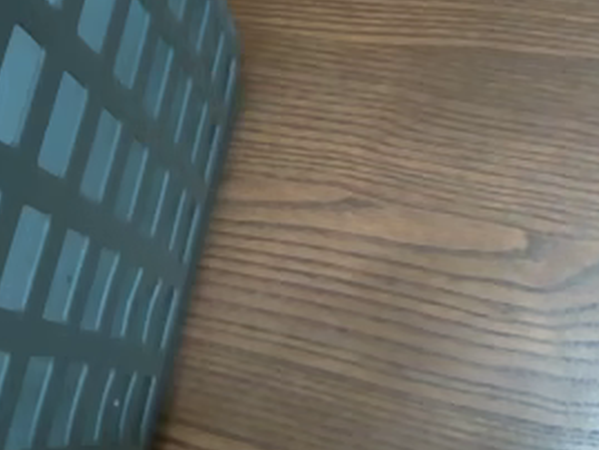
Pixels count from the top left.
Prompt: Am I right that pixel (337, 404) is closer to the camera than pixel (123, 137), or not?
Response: No.

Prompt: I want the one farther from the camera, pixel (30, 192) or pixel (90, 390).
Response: Of pixel (30, 192) and pixel (90, 390), the more remote from the camera is pixel (90, 390).

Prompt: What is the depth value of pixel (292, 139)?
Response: As far as I can tell, pixel (292, 139) is 0.361 meters from the camera.

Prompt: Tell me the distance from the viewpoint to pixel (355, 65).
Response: The estimated depth of pixel (355, 65) from the camera is 0.364 meters.

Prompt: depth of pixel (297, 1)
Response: Measured from the camera, pixel (297, 1) is 0.382 meters away.

